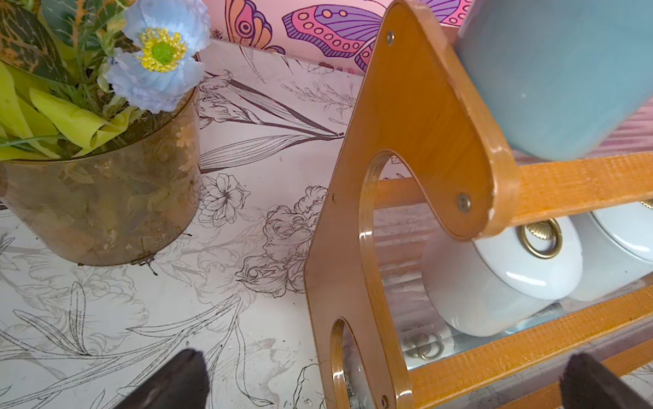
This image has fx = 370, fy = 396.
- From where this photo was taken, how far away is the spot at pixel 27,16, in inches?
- Roughly 8.9 in
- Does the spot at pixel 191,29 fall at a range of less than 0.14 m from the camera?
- No
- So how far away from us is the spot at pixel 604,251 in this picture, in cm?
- Roughly 21.7 cm
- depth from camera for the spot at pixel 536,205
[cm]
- Roughly 12.4 cm
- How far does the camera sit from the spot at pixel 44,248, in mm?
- Roughly 389 mm
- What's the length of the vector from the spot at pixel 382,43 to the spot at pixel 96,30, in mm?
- Roughly 140 mm
